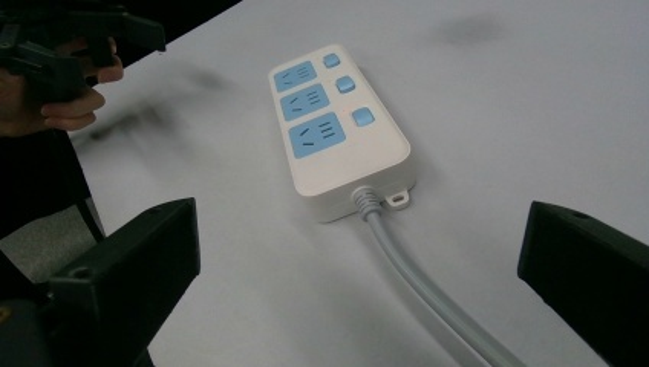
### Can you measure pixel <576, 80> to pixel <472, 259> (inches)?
roughly 6.0in

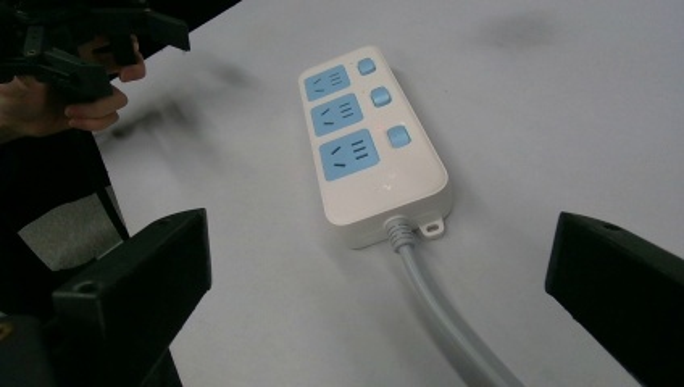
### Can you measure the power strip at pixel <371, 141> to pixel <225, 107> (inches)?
roughly 8.1in

